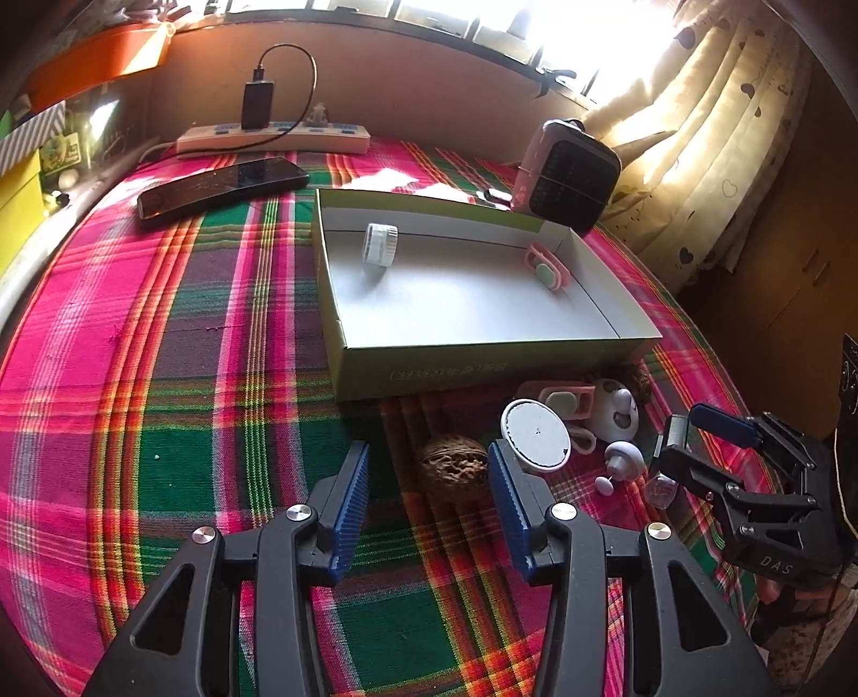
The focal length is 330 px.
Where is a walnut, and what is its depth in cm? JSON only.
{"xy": [454, 463], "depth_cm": 11.8}
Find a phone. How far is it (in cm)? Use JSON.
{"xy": [209, 190], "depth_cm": 20.4}
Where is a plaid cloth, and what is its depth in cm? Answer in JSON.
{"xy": [165, 385], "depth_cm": 11.8}
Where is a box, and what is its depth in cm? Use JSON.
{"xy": [457, 313], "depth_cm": 20.3}
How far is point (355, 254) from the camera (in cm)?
21.0
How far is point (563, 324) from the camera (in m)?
0.24
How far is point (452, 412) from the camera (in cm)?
15.9
